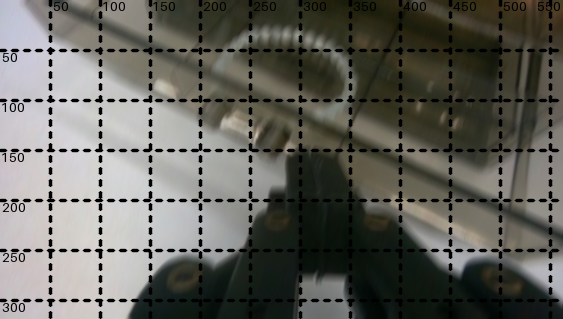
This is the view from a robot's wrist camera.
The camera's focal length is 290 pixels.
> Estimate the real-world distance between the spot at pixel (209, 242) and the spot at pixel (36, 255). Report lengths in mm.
73
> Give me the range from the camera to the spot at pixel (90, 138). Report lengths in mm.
152
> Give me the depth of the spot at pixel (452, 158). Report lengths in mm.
169
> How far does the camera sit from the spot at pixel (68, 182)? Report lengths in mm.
140
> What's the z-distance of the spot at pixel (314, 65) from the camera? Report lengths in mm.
166
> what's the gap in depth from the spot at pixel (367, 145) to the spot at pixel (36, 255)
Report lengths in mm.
28
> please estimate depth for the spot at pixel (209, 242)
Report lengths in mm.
133
